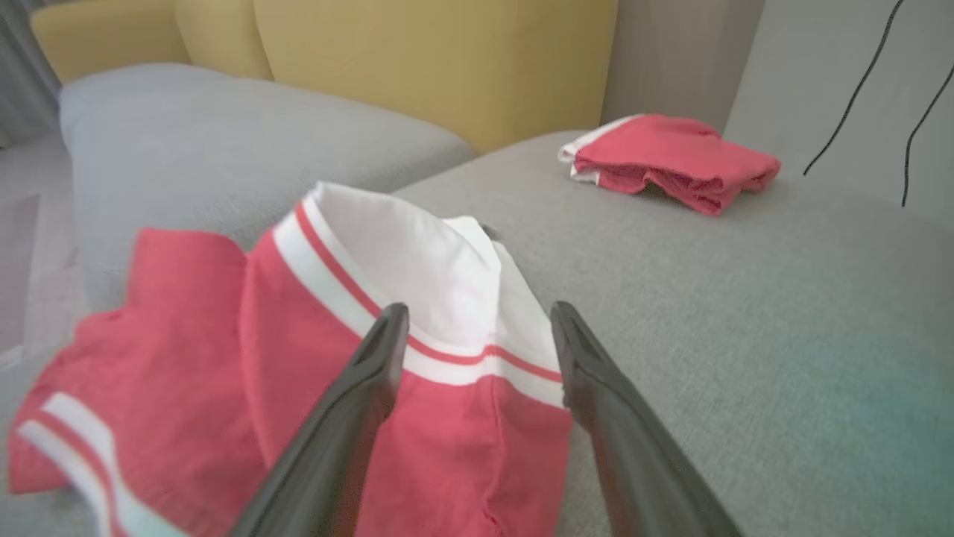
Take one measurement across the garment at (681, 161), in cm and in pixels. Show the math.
Actual size ≈ 17.4 cm
Edge pixels: (581, 136), (767, 184)
Size in the image = √((767 - 581)² + (184 - 136)²) = 192 px
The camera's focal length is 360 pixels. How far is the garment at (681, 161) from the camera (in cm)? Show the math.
Distance from the camera = focal length · actual size / size in the image = 360 · 17.4 / 192 = 32.6 cm
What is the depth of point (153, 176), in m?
0.477
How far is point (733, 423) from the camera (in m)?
0.157
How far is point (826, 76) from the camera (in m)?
0.693
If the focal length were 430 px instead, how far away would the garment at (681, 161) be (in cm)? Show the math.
Distance from the camera = focal length · actual size / size in the image = 430 · 17.4 / 192 = 39.0 cm
